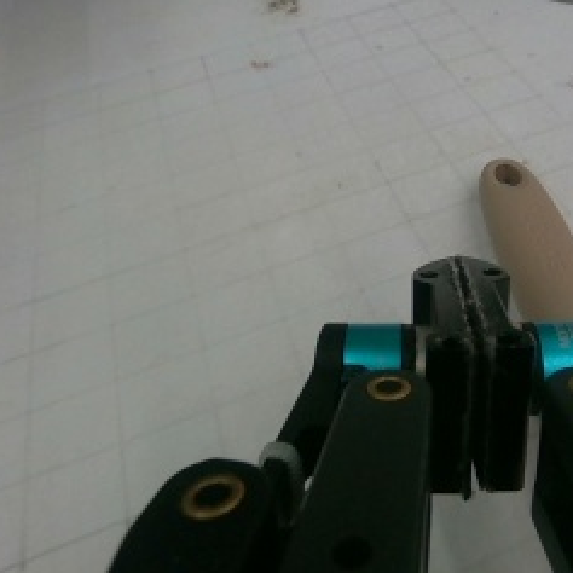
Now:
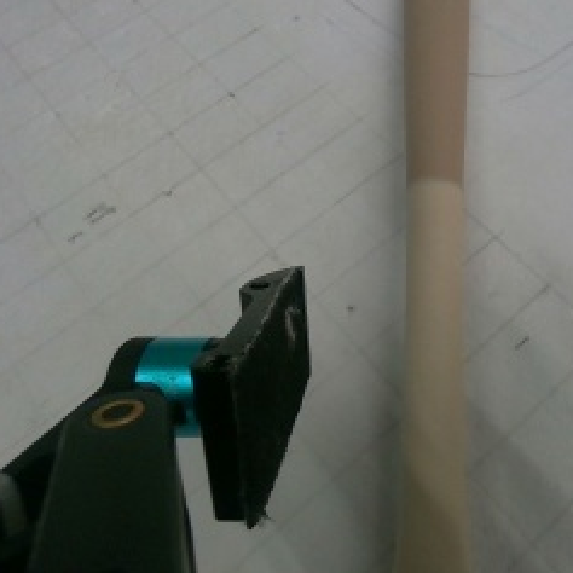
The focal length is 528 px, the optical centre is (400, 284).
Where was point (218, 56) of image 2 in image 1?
out of view
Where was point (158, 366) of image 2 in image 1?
on the gripper
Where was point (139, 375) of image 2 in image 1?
on the gripper
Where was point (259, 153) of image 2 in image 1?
out of view
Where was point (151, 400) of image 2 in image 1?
on the gripper
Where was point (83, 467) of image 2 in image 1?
on the gripper
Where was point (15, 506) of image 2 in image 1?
on the gripper
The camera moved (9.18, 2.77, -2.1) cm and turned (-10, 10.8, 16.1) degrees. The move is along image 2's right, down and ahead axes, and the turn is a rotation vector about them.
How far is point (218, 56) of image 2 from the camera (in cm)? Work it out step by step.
Same point in image 1: out of view, so can't triangulate
Depth by eye ≈ 18.1 cm
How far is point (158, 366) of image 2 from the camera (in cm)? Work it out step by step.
Same point in image 1: it moves with the camera, so can't triangulate
Depth by eye ≈ 7.2 cm
